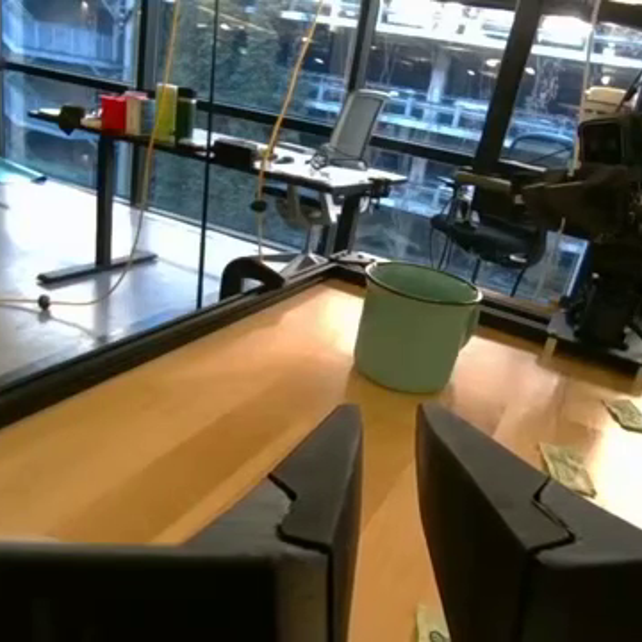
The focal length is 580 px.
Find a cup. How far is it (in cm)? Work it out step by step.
Position in the image: (419, 304)
Endpoints: (360, 320), (469, 337)
Size in pixels = sqrt((469 - 360)**2 + (337 - 320)**2) = 110 px
Actual size ~ 10.4 cm
Depth = focal length * actual size / size in pixels = 580 * 10.4 / 110 = 54.8 cm
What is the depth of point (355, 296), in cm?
76.7
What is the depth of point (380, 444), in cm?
45.3
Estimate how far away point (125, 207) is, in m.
3.969
